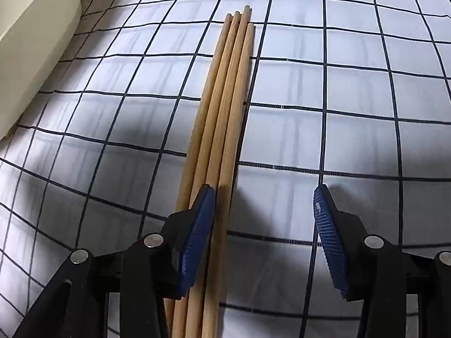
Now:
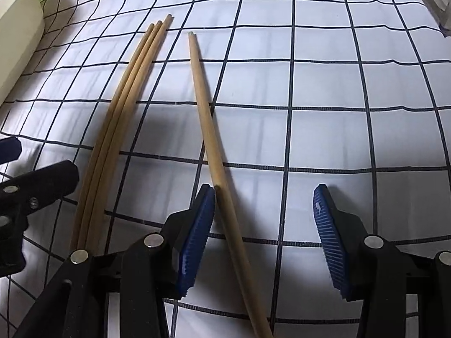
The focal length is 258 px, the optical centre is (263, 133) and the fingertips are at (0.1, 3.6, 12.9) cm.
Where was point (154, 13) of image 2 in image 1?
[227, 1]
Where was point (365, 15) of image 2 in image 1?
[440, 30]
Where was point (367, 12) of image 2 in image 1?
[441, 27]
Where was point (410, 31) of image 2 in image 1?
out of view
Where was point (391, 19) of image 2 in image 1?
out of view
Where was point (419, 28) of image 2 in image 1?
out of view
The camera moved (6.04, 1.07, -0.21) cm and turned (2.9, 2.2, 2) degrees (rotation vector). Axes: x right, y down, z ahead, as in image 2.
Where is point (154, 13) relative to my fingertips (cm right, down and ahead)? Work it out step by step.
In image 1: (227, 1)
Lens distortion: too large to triangulate
Depth by eye ≈ 21.4 cm
Right of the camera ≈ -10.6 cm
Down from the camera ≈ -11.7 cm
Offset = (right, down, depth) - fingertips = (-10.6, -11.7, 21.4) - (0.1, 3.6, 12.9) = (-10.7, -15.3, 8.5) cm
Between the fingers? no
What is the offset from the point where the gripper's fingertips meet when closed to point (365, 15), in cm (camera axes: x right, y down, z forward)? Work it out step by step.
In image 1: (440, 30)
Lens distortion: too large to triangulate
Depth by eye ≈ 18.5 cm
Right of the camera ≈ 8.4 cm
Down from the camera ≈ -9.7 cm
Offset = (right, down, depth) - fingertips = (8.4, -9.7, 18.5) - (0.1, 3.6, 12.9) = (8.3, -13.3, 5.6) cm
Between the fingers? no
